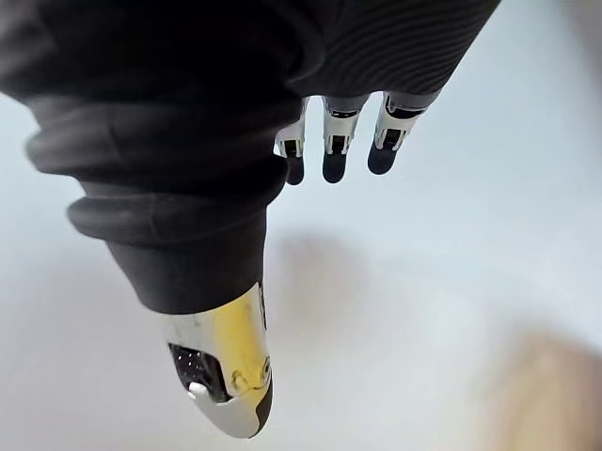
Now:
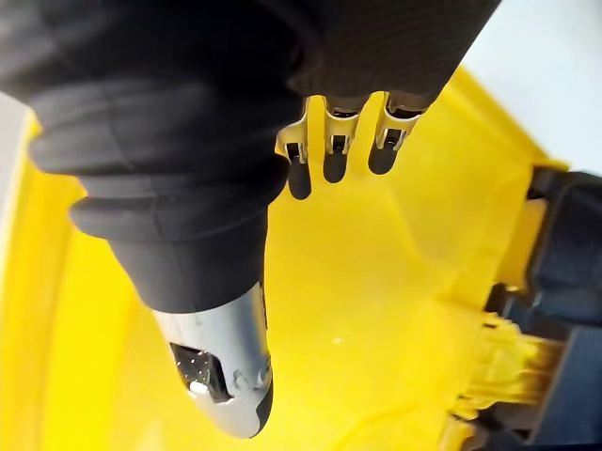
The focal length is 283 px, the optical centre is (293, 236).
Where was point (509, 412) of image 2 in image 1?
out of view
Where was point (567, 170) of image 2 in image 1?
out of view
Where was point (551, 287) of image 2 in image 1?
out of view
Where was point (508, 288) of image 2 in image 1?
out of view
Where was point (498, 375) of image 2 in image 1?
out of view
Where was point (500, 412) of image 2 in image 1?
out of view
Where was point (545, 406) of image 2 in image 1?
out of view
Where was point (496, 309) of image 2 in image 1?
out of view
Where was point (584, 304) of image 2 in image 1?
out of view
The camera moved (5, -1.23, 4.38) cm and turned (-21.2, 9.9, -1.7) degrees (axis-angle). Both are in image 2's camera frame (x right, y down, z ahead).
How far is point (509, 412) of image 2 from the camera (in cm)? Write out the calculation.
Same point in image 1: out of view, so can't triangulate
Depth ≈ 25.4 cm
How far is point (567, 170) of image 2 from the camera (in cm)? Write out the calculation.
Same point in image 1: out of view, so can't triangulate
Depth ≈ 25.9 cm
